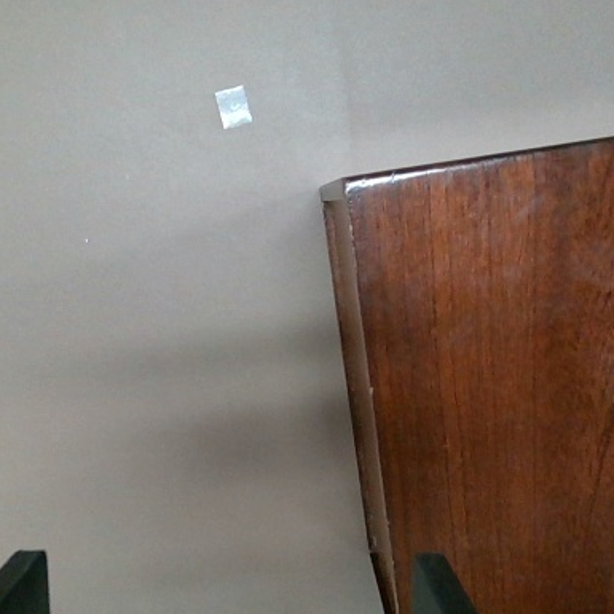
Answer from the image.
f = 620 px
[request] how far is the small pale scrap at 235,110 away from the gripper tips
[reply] ~42 centimetres
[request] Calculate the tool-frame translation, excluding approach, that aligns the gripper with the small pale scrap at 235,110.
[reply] left by 2 centimetres; up by 21 centimetres
